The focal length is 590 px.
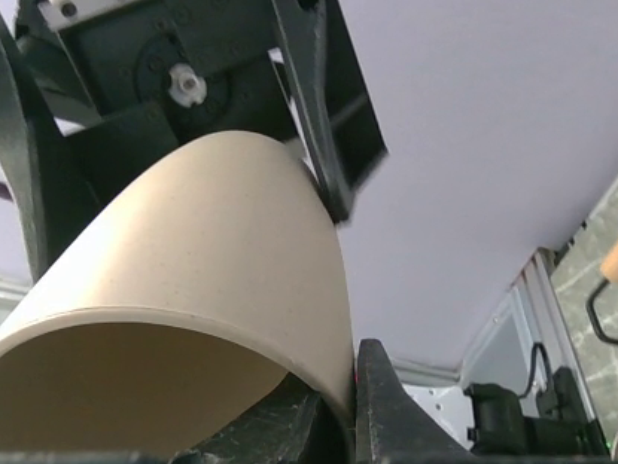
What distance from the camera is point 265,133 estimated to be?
25.5 centimetres

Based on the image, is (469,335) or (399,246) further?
(469,335)

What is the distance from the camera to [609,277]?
0.325m

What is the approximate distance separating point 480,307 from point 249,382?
0.783 meters

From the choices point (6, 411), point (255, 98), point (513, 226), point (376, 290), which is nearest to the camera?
point (6, 411)

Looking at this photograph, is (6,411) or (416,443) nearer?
(416,443)

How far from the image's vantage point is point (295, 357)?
0.102 meters

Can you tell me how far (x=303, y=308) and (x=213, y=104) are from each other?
0.155 m

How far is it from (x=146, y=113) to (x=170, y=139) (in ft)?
0.042

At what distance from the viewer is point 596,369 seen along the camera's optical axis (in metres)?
0.615

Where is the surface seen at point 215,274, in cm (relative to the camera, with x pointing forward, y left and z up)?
(10.9, 1.7, -0.8)

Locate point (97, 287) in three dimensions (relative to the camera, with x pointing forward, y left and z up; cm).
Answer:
(10.3, 3.6, -1.0)

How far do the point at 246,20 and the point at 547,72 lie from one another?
520 millimetres

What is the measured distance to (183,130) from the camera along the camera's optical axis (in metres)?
0.251

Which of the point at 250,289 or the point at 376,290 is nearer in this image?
the point at 250,289

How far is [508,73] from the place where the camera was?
65.2cm

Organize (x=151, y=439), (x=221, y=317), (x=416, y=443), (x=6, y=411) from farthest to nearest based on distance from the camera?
1. (x=151, y=439)
2. (x=6, y=411)
3. (x=221, y=317)
4. (x=416, y=443)

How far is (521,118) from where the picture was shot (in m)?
0.683

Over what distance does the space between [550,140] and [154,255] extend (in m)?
0.680

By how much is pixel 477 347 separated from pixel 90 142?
0.804 meters

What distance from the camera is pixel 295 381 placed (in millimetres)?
106

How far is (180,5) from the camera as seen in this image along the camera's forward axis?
225 millimetres

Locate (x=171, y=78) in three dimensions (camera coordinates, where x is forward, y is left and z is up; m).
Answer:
(0.246, 0.054, 0.062)
